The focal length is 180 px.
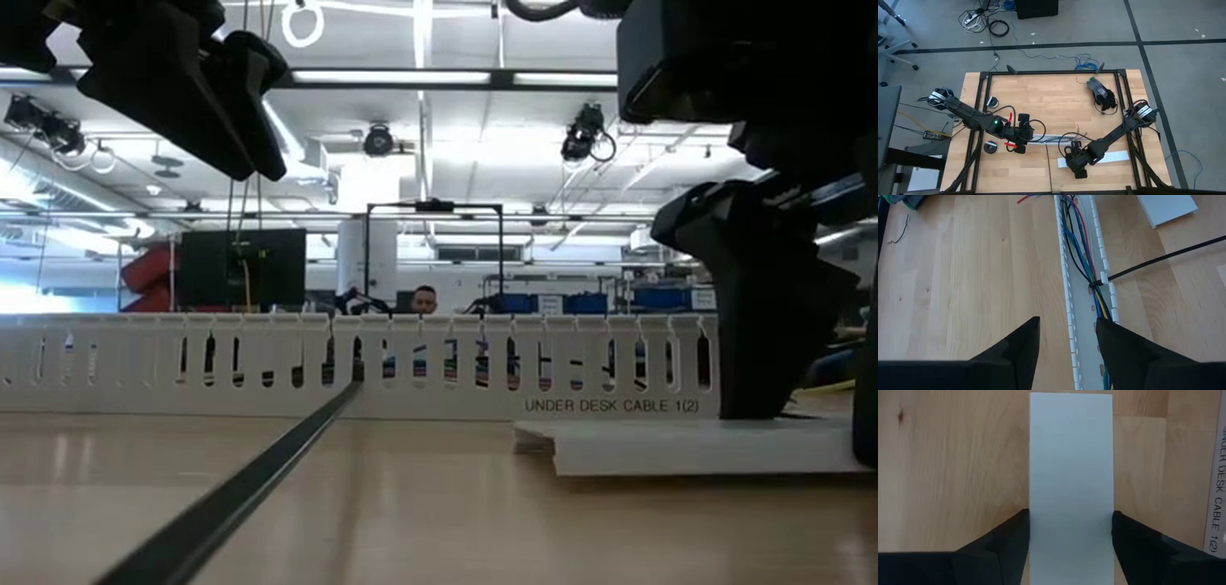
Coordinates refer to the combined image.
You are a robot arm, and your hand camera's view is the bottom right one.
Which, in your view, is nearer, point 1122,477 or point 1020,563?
point 1020,563

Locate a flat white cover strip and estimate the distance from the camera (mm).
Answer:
[1070, 471], 106 mm

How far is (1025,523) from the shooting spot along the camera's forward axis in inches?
3.64

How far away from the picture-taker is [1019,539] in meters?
0.082

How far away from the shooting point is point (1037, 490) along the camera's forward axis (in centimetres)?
10.6

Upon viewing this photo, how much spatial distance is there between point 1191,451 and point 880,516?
21.8 cm

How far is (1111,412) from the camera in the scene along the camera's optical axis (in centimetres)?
10.8

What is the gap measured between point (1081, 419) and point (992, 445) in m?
0.062

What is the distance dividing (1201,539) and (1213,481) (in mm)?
39

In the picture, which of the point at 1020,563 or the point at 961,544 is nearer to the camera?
the point at 1020,563

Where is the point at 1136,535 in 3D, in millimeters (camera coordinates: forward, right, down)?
(76, 36, 20)

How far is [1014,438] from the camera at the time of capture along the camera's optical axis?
0.119m

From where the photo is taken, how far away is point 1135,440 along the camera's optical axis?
11.7 centimetres

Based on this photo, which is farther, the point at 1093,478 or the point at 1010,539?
the point at 1093,478

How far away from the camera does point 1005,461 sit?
4.70 inches

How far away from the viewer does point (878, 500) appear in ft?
0.408

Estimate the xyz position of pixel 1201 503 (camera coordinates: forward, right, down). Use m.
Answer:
(0.115, 0.097, 0.010)

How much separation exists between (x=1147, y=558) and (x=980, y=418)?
0.127 m
